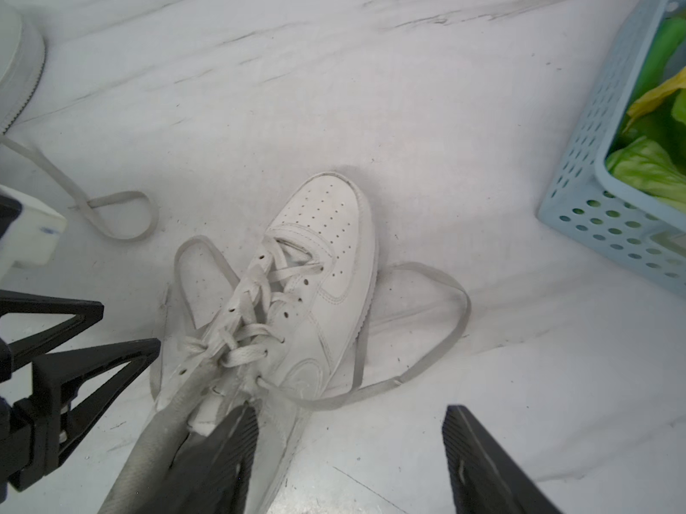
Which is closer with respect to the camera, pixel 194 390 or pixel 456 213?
pixel 194 390

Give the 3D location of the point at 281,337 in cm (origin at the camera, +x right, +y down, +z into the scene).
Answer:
(-3.6, 4.5, 17.2)

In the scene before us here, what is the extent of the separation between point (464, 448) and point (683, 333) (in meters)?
0.294

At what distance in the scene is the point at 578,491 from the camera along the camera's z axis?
0.691 feet

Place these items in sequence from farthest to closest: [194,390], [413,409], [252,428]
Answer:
1. [413,409]
2. [194,390]
3. [252,428]

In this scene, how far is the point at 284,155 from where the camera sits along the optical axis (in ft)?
0.991

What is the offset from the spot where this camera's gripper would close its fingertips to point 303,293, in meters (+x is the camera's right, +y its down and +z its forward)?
(-0.029, -0.028, 0.098)

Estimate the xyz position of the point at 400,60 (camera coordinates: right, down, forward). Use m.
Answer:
(0.065, -0.209, 0.326)

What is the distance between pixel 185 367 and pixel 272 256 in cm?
7.7

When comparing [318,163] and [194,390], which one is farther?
[318,163]

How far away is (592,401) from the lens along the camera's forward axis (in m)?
0.225

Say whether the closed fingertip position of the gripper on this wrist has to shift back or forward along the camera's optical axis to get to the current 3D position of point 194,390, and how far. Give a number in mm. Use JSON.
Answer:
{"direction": "forward", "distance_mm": 48}

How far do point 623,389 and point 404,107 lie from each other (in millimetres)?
308

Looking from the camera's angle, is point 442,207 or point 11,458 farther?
point 442,207

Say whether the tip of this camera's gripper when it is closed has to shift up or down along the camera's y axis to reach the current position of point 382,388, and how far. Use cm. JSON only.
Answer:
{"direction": "down", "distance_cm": 5.1}

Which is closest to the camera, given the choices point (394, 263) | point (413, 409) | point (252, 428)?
point (252, 428)

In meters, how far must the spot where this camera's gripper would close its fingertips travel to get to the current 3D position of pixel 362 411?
0.156

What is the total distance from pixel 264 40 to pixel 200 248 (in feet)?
0.806

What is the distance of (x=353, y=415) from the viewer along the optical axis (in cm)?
23.5

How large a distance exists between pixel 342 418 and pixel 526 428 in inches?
5.75

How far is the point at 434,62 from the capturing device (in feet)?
1.057

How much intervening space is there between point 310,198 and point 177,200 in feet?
0.522

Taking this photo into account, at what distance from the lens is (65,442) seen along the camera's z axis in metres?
0.164

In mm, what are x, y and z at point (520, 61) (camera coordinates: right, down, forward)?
(198, -203, 316)

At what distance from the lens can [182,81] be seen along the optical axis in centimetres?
33.5

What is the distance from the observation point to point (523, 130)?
29.3cm

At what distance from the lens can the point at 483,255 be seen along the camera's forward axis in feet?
0.859
